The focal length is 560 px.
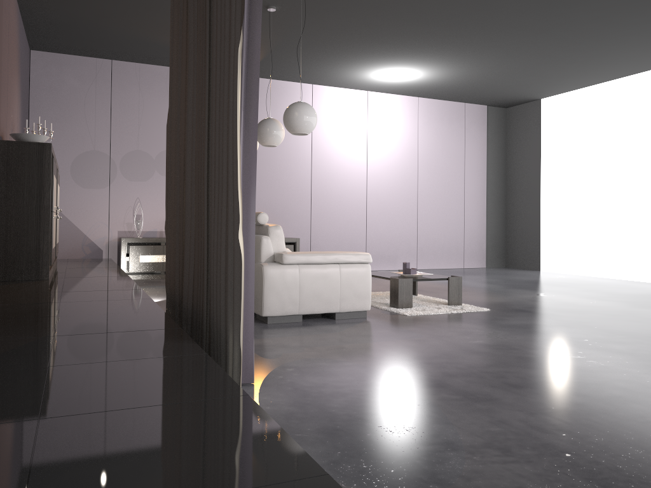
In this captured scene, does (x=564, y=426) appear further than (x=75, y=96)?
No

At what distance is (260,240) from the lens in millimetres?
4415

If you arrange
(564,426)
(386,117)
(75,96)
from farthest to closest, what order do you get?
(386,117)
(75,96)
(564,426)

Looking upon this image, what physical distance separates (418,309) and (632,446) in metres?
3.08

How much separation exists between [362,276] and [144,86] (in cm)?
500

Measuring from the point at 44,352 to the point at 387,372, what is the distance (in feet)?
5.35

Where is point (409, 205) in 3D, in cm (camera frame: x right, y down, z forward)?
(144, -18, 970)

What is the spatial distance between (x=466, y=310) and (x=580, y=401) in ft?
8.32

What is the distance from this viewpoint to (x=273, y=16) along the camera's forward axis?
239 inches

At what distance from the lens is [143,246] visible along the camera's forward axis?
7.50 meters

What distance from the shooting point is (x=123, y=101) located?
7.82 metres

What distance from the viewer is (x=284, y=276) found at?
14.0 ft

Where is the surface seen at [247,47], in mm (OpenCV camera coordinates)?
(-361, -781, 2612)

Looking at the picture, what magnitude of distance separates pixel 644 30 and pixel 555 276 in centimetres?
389

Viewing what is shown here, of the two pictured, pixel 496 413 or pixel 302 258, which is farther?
pixel 302 258

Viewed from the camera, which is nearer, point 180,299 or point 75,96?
point 180,299

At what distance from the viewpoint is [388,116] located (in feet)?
31.3

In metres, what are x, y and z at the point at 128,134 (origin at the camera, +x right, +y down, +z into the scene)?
(-2.75, -1.14, 7.85)

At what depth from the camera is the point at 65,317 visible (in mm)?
2680

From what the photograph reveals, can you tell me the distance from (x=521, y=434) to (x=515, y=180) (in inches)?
350

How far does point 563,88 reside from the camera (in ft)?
29.8

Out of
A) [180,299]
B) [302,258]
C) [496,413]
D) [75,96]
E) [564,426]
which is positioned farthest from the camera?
[75,96]

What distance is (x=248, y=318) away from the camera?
2.61 metres
